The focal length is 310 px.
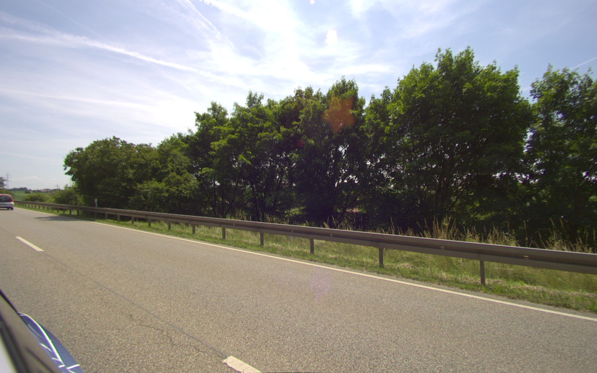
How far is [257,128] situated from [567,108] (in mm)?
17467

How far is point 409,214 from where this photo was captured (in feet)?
53.7

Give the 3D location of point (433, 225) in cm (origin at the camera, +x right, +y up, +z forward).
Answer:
(743, -208, 1648)

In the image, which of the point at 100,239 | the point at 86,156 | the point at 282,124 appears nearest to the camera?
the point at 100,239

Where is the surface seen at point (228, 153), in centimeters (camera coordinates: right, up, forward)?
(-454, 217, 2162)

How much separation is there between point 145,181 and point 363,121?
49.3 ft

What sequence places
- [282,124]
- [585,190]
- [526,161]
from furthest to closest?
[282,124], [526,161], [585,190]

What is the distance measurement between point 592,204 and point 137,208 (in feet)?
78.2

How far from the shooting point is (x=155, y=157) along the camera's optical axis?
2240 centimetres

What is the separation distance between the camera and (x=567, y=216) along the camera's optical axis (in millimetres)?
12823

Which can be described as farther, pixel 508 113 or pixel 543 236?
pixel 543 236

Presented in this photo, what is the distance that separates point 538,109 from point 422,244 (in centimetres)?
795

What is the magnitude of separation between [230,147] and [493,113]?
15777mm

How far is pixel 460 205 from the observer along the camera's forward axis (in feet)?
62.0

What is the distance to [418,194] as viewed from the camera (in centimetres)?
1836

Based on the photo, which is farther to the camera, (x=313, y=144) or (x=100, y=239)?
(x=313, y=144)

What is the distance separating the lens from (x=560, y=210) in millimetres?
12088

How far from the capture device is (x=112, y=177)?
857 inches

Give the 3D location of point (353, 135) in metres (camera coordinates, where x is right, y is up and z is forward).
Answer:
(3.24, 2.60, 16.78)

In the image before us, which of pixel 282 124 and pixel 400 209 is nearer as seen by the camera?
pixel 400 209

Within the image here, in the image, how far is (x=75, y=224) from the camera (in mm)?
16878

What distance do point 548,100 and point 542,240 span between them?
19.4ft

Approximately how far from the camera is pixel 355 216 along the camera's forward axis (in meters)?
25.5
